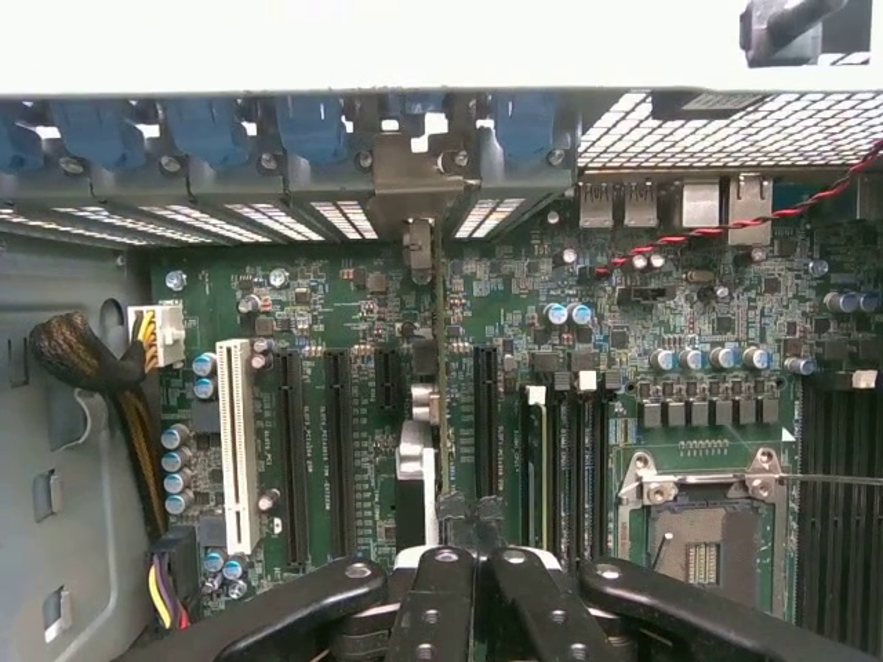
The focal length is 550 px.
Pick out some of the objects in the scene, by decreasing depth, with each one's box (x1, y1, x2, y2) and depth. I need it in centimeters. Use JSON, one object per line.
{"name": "black memory slot", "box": [586, 392, 611, 557], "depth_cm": 23.0}
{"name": "silver capacitor", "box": [784, 357, 817, 377], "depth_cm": 23.0}
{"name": "silver capacitor", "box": [824, 292, 860, 314], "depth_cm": 22.9}
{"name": "green motherboard", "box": [152, 199, 882, 619], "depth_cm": 22.8}
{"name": "black memory slot", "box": [568, 393, 591, 568], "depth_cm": 22.7}
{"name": "silver capacitor", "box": [679, 349, 702, 371], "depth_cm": 22.6}
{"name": "black memory slot", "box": [279, 350, 309, 564], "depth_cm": 22.5}
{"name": "black memory slot", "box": [473, 346, 499, 498], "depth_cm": 22.1}
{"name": "black memory slot", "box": [324, 350, 356, 557], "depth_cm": 22.0}
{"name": "silver capacitor", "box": [160, 447, 192, 473], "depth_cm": 22.0}
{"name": "black memory slot", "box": [374, 348, 403, 414], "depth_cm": 22.0}
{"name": "silver capacitor", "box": [160, 423, 190, 451], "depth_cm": 22.0}
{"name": "white PCI slot", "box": [215, 339, 261, 554], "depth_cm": 21.3}
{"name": "white power connector", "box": [127, 305, 186, 367], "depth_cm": 20.9}
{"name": "black cable bundle", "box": [29, 312, 167, 541], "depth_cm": 15.5}
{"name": "blue plastic clip", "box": [276, 97, 348, 166], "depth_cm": 10.4}
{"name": "blue plastic clip", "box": [491, 92, 557, 161], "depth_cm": 10.4}
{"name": "blue plastic clip", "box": [163, 98, 250, 171], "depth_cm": 10.2}
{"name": "blue plastic clip", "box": [50, 99, 146, 171], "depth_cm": 10.1}

